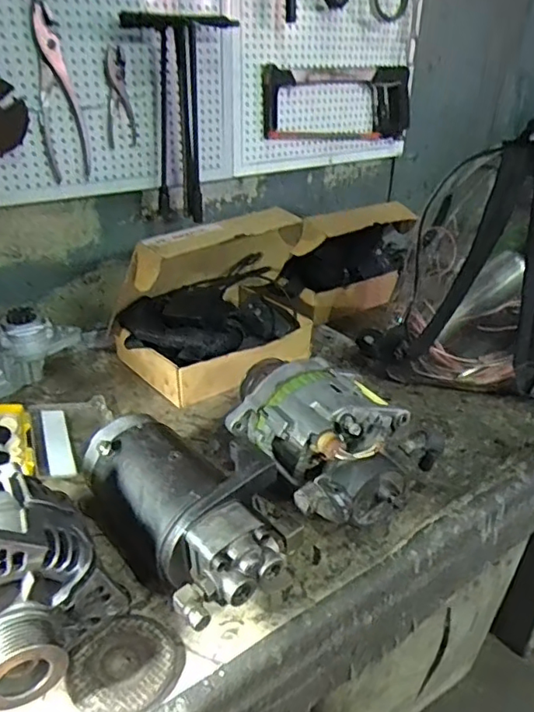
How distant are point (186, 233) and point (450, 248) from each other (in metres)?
0.398

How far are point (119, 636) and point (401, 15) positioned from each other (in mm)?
1237

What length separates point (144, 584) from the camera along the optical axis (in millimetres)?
590

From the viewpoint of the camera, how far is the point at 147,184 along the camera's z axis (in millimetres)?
1035

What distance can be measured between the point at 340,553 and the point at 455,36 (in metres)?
1.257

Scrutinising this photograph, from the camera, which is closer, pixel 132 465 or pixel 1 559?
pixel 1 559

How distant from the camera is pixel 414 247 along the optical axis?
34.62 inches

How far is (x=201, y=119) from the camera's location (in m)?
1.031

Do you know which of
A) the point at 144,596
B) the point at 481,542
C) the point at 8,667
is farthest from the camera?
the point at 481,542

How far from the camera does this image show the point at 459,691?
1053 mm

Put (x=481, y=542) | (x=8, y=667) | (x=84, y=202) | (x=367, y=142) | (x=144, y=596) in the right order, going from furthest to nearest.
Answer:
(x=367, y=142), (x=84, y=202), (x=481, y=542), (x=144, y=596), (x=8, y=667)

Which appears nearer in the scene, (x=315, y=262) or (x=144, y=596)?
(x=144, y=596)

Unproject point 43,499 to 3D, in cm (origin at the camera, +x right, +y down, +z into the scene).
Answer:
(-19.5, 12.5, 49.9)

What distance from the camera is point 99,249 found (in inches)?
41.27

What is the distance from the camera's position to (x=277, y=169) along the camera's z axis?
122.6 cm

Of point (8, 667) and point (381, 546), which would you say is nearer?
point (8, 667)

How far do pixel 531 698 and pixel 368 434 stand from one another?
2.566ft

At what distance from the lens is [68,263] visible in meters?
1.029

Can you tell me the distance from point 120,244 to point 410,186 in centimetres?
84.2

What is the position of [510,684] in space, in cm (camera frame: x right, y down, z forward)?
(45.5, 61.4, 107.1)

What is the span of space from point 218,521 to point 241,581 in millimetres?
57

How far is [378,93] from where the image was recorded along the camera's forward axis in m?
1.241

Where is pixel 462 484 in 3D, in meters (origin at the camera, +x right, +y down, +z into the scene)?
(0.252, 0.166, 0.741)
